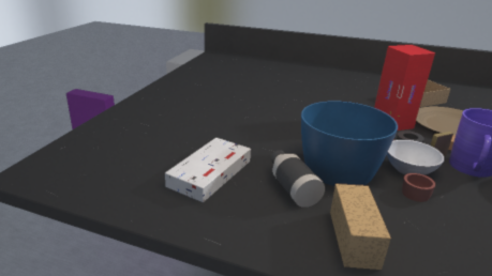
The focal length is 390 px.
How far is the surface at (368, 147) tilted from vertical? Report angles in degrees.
5
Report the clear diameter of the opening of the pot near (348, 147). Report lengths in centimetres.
16.6
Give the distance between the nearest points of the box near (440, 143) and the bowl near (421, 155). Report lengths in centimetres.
1.7
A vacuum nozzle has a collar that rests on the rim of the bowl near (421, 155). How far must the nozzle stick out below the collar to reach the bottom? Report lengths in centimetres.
3.7
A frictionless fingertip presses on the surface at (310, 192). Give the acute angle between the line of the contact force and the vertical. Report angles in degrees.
90
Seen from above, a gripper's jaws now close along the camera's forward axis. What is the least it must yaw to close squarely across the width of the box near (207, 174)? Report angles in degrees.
61
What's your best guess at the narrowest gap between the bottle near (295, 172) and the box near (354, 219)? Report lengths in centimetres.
2.5
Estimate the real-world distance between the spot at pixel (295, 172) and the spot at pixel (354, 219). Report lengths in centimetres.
14.2
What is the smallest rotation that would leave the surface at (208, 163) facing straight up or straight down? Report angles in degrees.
0
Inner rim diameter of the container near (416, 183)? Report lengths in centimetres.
4.2
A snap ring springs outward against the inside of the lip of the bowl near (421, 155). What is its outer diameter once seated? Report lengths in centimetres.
9.7
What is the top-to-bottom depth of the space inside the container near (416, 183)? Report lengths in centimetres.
2.6
